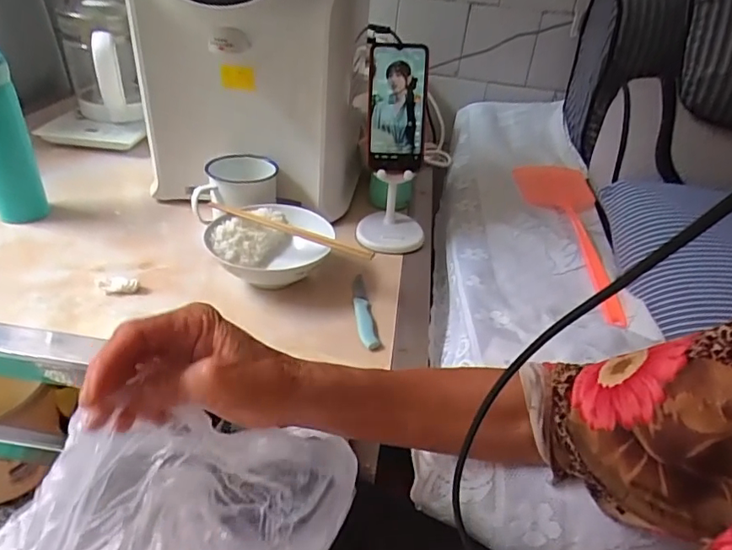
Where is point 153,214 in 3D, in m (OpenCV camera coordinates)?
(-0.320, -0.091, 0.773)

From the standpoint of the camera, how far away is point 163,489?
32.0 cm

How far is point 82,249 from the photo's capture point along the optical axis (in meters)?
0.666

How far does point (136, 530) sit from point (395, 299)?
0.404 m

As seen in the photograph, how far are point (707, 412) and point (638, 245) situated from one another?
52.0 cm

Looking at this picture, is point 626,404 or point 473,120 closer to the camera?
point 626,404

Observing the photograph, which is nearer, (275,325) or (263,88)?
(275,325)

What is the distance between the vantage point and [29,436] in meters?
0.675

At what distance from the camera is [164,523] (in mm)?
313

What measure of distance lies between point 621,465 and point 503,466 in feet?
0.353

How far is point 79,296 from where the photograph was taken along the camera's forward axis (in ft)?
1.926

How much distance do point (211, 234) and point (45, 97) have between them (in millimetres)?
858

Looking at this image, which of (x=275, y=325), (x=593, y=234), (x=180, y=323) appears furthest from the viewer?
(x=593, y=234)

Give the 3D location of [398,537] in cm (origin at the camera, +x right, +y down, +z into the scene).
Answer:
(2.7, 21.9, 42.8)

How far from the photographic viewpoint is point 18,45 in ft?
3.524

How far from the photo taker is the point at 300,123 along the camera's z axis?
840 mm

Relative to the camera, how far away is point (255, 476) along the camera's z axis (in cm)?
33.6

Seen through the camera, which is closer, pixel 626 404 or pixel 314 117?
pixel 626 404

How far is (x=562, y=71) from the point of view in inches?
43.61

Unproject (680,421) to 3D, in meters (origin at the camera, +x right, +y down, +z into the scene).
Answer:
(0.183, 0.085, 0.298)

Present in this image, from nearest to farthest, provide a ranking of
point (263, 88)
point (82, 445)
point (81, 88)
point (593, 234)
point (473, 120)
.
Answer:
point (82, 445)
point (263, 88)
point (593, 234)
point (81, 88)
point (473, 120)

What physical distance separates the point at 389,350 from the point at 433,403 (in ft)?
0.624

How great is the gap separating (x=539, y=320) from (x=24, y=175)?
684 millimetres
